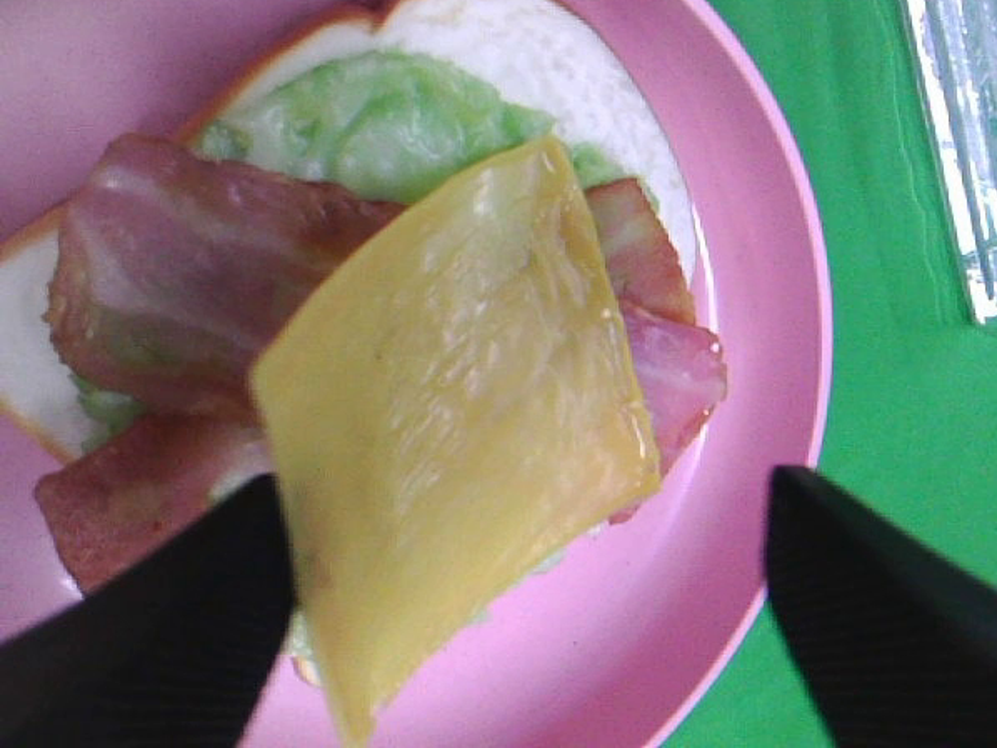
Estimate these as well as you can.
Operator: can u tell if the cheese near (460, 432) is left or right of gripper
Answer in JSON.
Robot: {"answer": "left"}
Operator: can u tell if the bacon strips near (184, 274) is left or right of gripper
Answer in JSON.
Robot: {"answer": "left"}
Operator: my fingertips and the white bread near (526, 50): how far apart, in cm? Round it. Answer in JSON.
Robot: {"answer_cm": 9}
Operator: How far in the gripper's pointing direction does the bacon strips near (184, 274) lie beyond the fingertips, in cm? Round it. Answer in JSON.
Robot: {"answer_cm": 3}
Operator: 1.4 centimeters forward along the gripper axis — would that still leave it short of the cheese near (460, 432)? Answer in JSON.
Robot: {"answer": true}
